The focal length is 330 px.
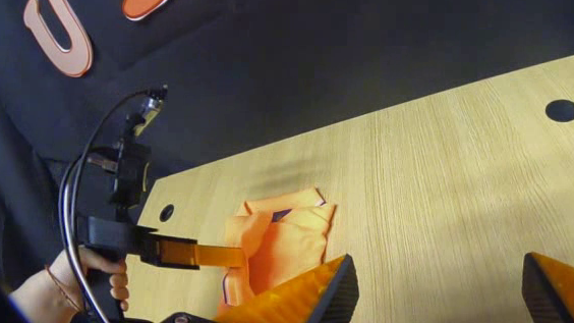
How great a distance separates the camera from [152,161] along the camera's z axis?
2.677ft

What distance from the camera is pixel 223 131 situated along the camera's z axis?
27.38 inches

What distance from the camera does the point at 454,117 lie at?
1.537 ft

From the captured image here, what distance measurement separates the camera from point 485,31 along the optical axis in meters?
0.392

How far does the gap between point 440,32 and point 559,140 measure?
10.19 inches

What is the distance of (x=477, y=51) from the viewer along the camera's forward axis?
16.86 inches

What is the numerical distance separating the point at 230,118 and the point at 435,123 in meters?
0.397

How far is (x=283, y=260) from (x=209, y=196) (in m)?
0.303

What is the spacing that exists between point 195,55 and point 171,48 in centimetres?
5.2

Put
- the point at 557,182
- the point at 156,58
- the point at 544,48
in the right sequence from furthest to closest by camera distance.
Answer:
the point at 156,58 → the point at 544,48 → the point at 557,182

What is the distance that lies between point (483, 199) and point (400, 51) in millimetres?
289

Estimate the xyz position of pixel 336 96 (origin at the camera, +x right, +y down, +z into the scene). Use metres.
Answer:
(0.086, -0.131, 0.569)

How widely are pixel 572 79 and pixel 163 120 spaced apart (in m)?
0.808

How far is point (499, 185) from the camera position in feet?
1.127

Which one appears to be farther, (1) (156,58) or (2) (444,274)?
(1) (156,58)

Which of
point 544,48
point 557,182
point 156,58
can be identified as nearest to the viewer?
point 557,182

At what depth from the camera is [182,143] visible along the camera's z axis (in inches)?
29.31

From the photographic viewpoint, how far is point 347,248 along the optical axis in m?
0.426

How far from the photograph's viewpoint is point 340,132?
0.612 meters

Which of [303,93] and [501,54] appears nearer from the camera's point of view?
[501,54]

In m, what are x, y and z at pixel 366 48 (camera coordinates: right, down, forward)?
(0.115, -0.199, 0.469)

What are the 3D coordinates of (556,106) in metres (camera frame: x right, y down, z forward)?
(0.393, -0.090, 0.356)

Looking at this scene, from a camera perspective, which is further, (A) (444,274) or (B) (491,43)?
(B) (491,43)
